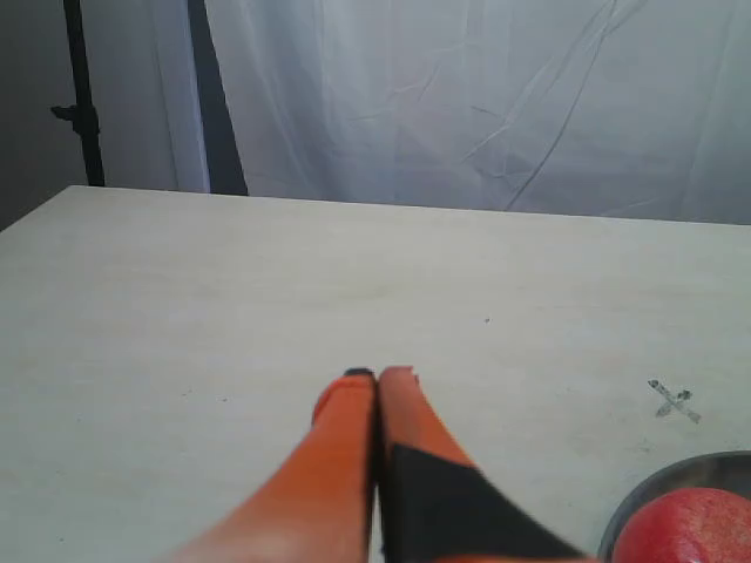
Q1. Compute the x-y correction (tool frame, no approach) needed to point the gripper at the apple at column 687, row 531.
A1. right: 139mm / down: 136mm

Q2. How far should I advance the hand so its fingertips are level with the apple at column 687, row 531?
A2. 100mm

